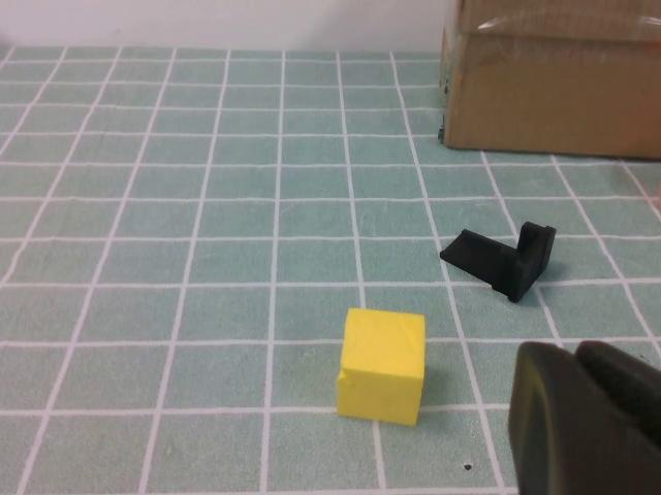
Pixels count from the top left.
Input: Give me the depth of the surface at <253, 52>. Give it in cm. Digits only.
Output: 57.0
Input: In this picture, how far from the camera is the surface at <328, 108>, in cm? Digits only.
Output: 49.2
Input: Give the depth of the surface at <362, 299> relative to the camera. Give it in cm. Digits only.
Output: 33.4
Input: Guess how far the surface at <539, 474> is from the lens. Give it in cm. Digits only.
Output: 9.7
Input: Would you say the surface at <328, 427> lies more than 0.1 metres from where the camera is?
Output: yep
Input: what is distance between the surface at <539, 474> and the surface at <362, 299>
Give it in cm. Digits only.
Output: 23.7
